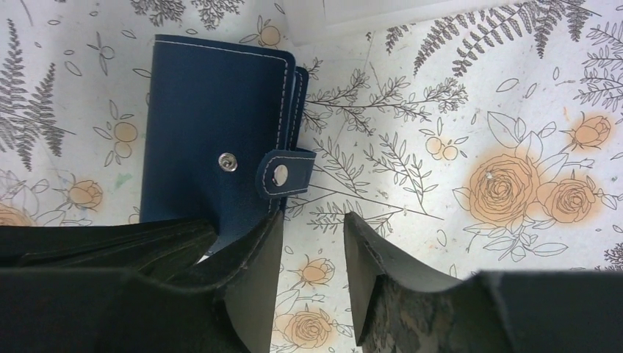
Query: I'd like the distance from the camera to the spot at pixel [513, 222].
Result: 0.183 meters
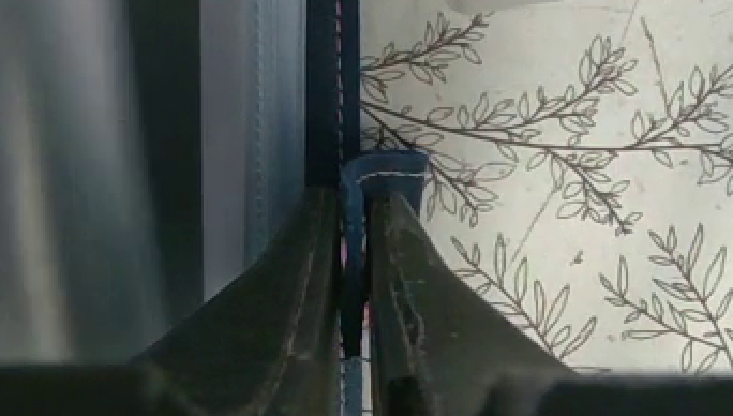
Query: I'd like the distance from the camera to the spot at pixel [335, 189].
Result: 0.149 meters
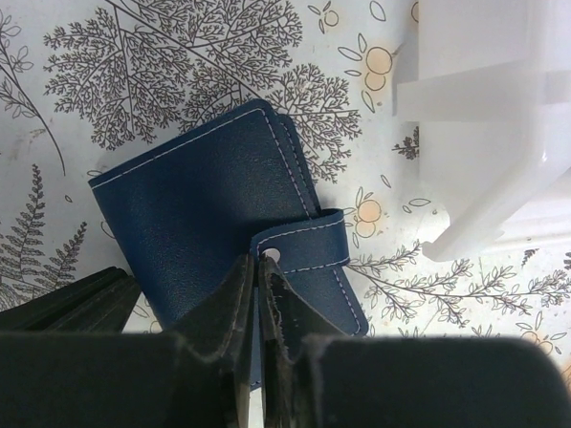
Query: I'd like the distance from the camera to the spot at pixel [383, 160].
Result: 0.172 meters
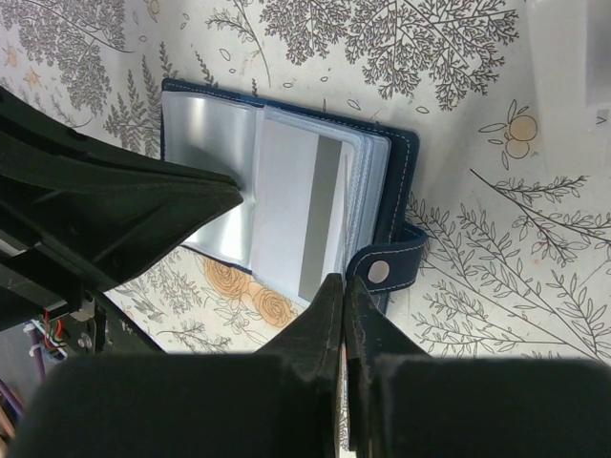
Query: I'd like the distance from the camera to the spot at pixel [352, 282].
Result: 0.130 meters
